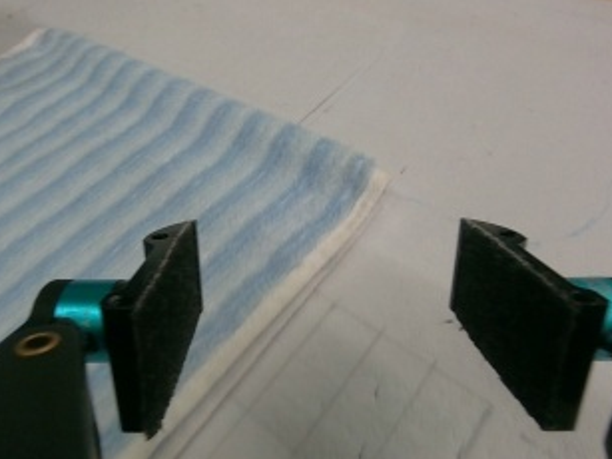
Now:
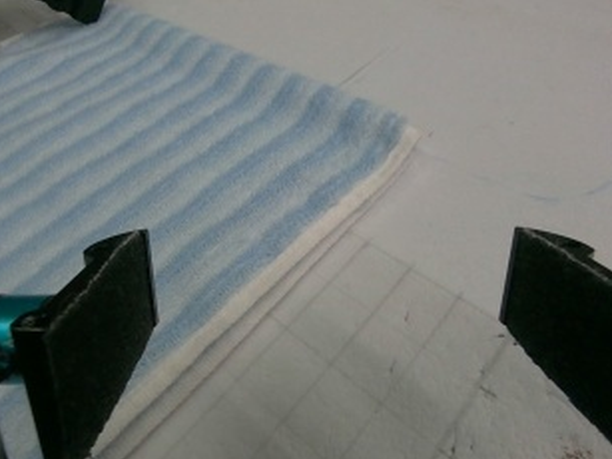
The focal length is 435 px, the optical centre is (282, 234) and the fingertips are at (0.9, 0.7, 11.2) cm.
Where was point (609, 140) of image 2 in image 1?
[593, 170]
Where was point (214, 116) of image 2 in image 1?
[171, 163]
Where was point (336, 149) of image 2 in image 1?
[300, 197]
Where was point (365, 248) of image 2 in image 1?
[333, 310]
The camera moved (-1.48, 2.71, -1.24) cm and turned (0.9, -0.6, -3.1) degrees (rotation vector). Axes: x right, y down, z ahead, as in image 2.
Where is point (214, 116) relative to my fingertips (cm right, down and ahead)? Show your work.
Match in image 1: (171, 163)
Lens distortion: small
Without the rotation = (171, 163) rotated by (-0.9, 0.6, 3.1) degrees = (180, 164)
Shift in y = 164 - 116 = 48 px
Pixels from centre = 164 - 234 = -70 px
Depth = (focal length * move down - pixels from centre * move ahead) / shift = (435 * 2.71 - (-70) * (-1.24)) / 48 = (1178.85 - 86.8) / 48 = 1092.05 / 48 = 22.8 cm
Right of the camera = (x - centre x) * depth / focal length = (214 - 282) * 22.8 / 435 = -3.6 cm
Down from the camera = (y - centre y) * depth / focal length = (116 - 234) * 22.8 / 435 = -6.2 cm
From the fingertips = (right, down, depth) - fingertips = (-3.6, -6.2, 22.8) - (0.9, 0.7, 11.2) = (-4.5, -6.9, 11.6) cm
Between the fingers? no
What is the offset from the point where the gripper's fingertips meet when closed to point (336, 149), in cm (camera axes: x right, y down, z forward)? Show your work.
Match in image 1: (300, 197)
Lens distortion: small
Without the rotation = (300, 197) rotated by (-0.9, 0.6, 3.1) degrees = (306, 205)
Shift in y = 205 - 149 = 56 px
Pixels from centre = 205 - 234 = -29 px
Depth = (focal length * move down - pixels from centre * move ahead) / shift = (435 * 2.71 - (-29) * (-1.24)) / 56 = (1178.85 - 35.96) / 56 = 1142.89 / 56 = 20.4 cm
Right of the camera = (x - centre x) * depth / focal length = (336 - 282) * 20.4 / 435 = 2.5 cm
Down from the camera = (y - centre y) * depth / focal length = (149 - 234) * 20.4 / 435 = -4.0 cm
From the fingertips = (right, down, depth) - fingertips = (2.5, -4.0, 20.4) - (0.9, 0.7, 11.2) = (1.6, -4.7, 9.2) cm
Between the fingers? no
